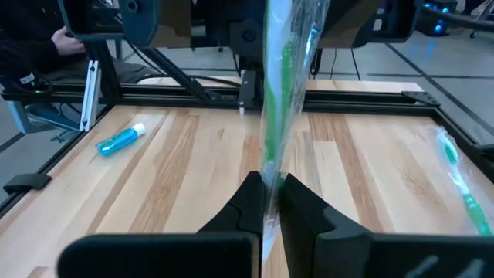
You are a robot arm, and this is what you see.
If this image is rotated 90 degrees clockwise, would the bottle located at (124, 138) end up above or below the gripper? above
Spin the picture a full turn in its own plane. Which side of the bottle located at (124, 138) is the toothbrush located at (448, 151) on then, right or left? right
With fake shallow focus locked on the nearest part of the scene, which of the toothbrush located at (448, 151) or the bottle located at (124, 138) would look softer? the bottle
Which way should the toothbrush located at (448, 151) be pushed to move it toward the middle of the photo, right or left? left
With only the camera's flash lighting them and equally reflective surfaces, which should I tell someone will look dimmer, the toothbrush located at (448, 151) or the bottle located at (124, 138)? the bottle
